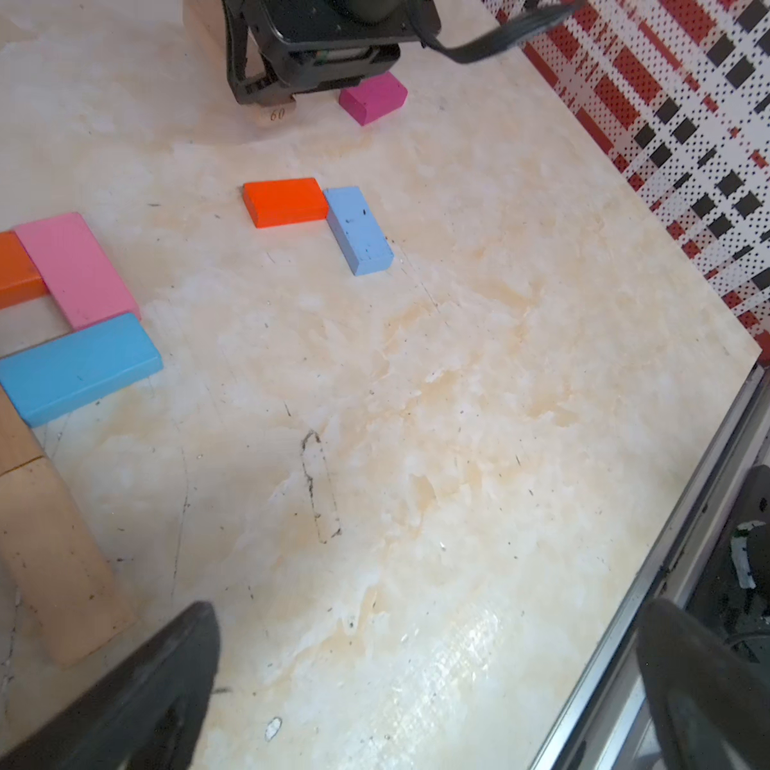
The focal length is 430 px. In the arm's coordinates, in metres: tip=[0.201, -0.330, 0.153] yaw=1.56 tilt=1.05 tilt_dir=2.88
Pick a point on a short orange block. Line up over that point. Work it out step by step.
Short orange block: pixel (286, 201)
Going straight down, the gripper lands at: (311, 637)
Error right in the image ≈ -0.052 m
Error up in the image ≈ 0.236 m
Image right, in the arm's axes = (cos(yaw), sin(yaw)) = (cos(1.56), sin(1.56)) = (0.011, 1.000)
Image up, in the arm's axes = (-sin(yaw), cos(yaw)) = (-1.000, 0.011)
Move = error right × image right + error up × image up = -0.052 × (0.011, 1.000) + 0.236 × (-1.000, 0.011) = (-0.237, -0.049) m
New position = tip + move = (0.201, -0.330) + (-0.237, -0.049) = (-0.036, -0.379) m
Length of the move = √((-0.237)² + (-0.049)²) = 0.242 m
Already lined up (within 0.02 m)? 0.242 ≥ 0.02, so no
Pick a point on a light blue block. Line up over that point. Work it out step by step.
Light blue block: pixel (358, 231)
Going straight down, the gripper lands at: (311, 637)
Error right in the image ≈ -0.002 m
Error up in the image ≈ 0.230 m
Image right, in the arm's axes = (cos(yaw), sin(yaw)) = (cos(1.56), sin(1.56)) = (0.011, 1.000)
Image up, in the arm's axes = (-sin(yaw), cos(yaw)) = (-1.000, 0.011)
Move = error right × image right + error up × image up = -0.002 × (0.011, 1.000) + 0.230 × (-1.000, 0.011) = (-0.230, 0.001) m
New position = tip + move = (0.201, -0.330) + (-0.230, 0.001) = (-0.029, -0.329) m
Length of the move = √((-0.230)² + 0.001²) = 0.230 m
Already lined up (within 0.02 m)? 0.230 ≥ 0.02, so no
